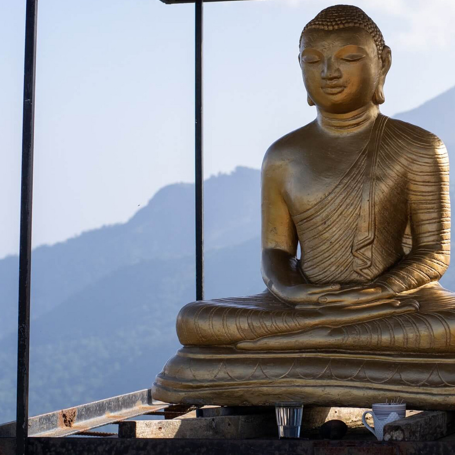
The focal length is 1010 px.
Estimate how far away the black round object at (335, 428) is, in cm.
423.0
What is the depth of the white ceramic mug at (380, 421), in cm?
397.5
